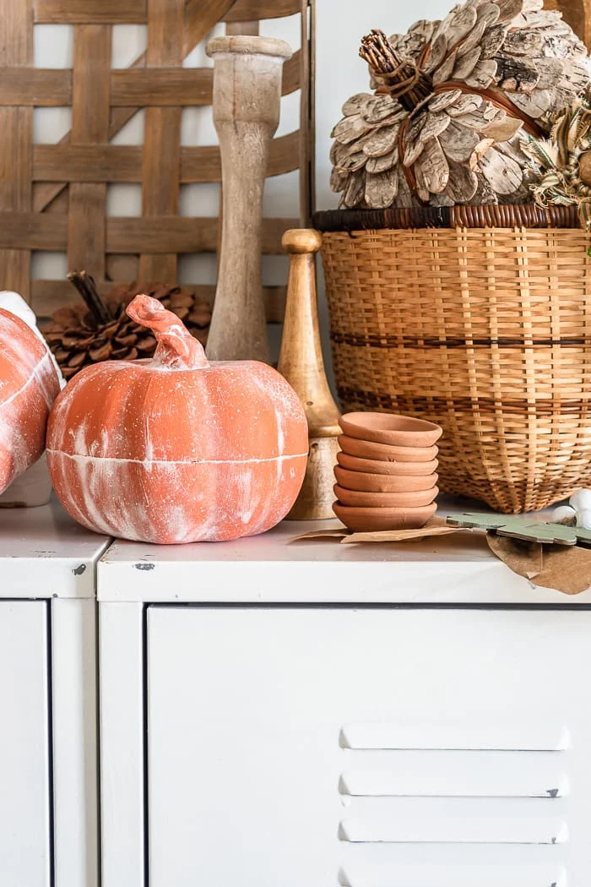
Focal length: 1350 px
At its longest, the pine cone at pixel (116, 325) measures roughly 5.0 inches.
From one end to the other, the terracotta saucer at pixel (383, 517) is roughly 2.4 inches.
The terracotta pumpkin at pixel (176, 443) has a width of 6.1 inches.
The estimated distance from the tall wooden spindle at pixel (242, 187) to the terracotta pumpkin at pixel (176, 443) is 11.3 inches.
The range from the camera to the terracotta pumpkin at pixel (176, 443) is 31.5 inches.
